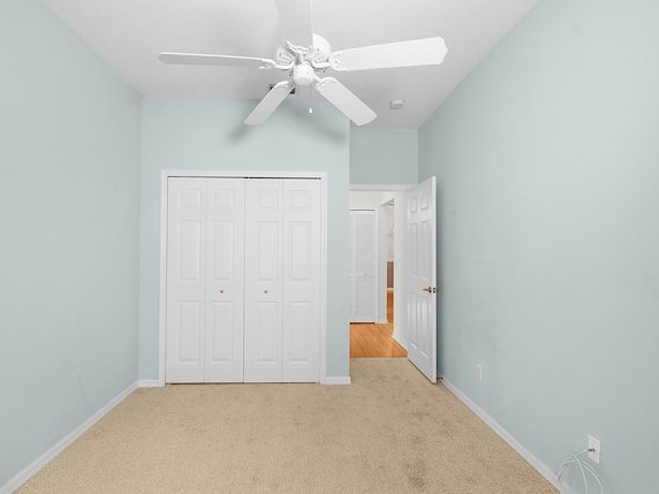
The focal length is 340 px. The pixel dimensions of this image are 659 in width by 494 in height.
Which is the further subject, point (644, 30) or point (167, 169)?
point (167, 169)

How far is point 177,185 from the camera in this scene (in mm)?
3198

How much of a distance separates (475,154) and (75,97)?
117 inches

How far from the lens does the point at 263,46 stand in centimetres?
236

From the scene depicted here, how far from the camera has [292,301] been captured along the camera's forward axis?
130 inches

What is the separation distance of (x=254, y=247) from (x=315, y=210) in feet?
2.29

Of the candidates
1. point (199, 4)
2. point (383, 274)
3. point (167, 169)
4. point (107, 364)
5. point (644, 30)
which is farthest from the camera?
point (383, 274)

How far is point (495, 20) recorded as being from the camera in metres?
2.18

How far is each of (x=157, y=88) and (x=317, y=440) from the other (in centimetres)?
320

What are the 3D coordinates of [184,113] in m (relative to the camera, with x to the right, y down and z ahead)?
(-1.39, -1.28, 3.19)

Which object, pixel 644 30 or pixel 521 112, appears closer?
pixel 644 30

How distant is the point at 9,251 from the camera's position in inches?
67.2

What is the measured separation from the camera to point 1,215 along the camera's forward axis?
1660 millimetres

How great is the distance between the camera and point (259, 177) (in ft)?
10.8

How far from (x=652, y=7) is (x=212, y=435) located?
323cm

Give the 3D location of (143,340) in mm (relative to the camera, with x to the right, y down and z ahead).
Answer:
(-1766, 883, 3127)

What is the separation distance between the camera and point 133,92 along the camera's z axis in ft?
9.84

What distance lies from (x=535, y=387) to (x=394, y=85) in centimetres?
253

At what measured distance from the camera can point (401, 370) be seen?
367cm

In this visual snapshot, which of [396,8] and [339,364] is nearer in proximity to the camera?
[396,8]

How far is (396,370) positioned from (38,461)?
2990 millimetres

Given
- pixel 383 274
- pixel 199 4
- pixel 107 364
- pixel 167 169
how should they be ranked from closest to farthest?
pixel 199 4 < pixel 107 364 < pixel 167 169 < pixel 383 274

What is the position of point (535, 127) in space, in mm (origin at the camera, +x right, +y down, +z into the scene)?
(1228, -718, 2077)
